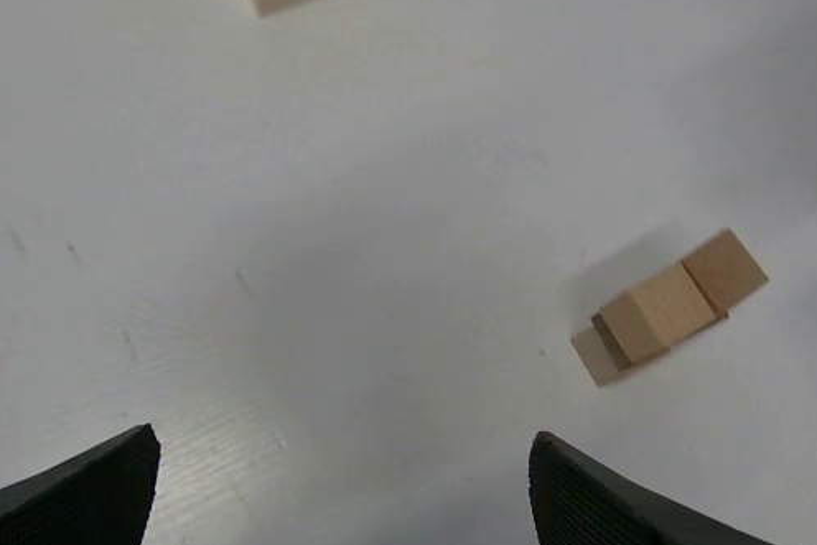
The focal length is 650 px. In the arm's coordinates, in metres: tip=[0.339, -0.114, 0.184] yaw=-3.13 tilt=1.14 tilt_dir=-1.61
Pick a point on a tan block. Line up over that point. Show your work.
Tan block: at (727, 275)
Where the gripper would land: (320, 487)
Offset right in the picture ≈ 0.175 m
Offset up in the picture ≈ 0.090 m
Picture right, in the arm's axes = (cos(yaw), sin(yaw)) = (cos(-3.13), sin(-3.13)) = (-1.000, -0.012)
Picture up, in the arm's axes = (-sin(yaw), cos(yaw)) = (0.012, -1.000)
Move = offset right × picture right + offset up × picture up = 0.175 × (-1.000, -0.012) + 0.090 × (0.012, -1.000) = (-0.174, -0.092) m
New position = tip + move = (0.339, -0.114) + (-0.174, -0.092) = (0.165, -0.206) m
Distance to move = √((-0.174)² + (-0.092)²) = 0.197 m
Already lined up (within 0.02 m)? 0.197 ≥ 0.02, so no
